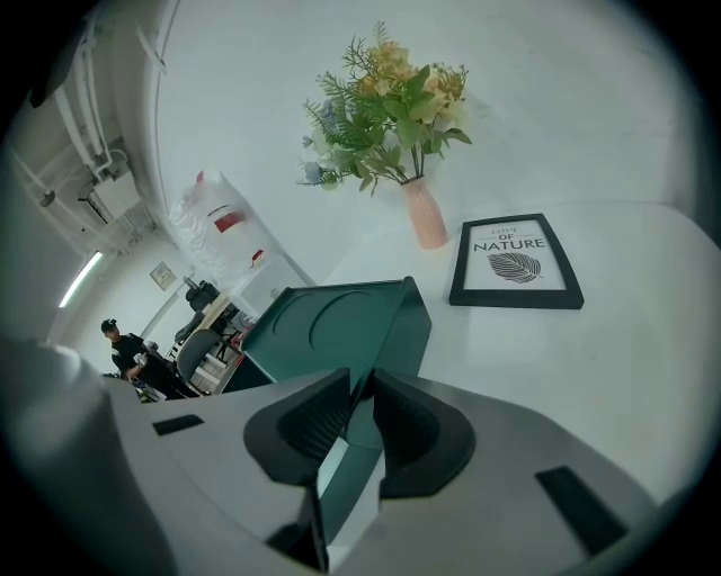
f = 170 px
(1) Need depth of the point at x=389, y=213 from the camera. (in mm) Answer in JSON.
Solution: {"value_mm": 410}
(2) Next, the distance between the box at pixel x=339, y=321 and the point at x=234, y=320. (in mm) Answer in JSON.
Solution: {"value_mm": 3081}
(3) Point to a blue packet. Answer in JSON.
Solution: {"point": null}
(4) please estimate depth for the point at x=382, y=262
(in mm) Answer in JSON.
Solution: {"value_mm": 360}
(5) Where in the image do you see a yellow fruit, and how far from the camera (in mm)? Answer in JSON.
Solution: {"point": null, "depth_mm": null}
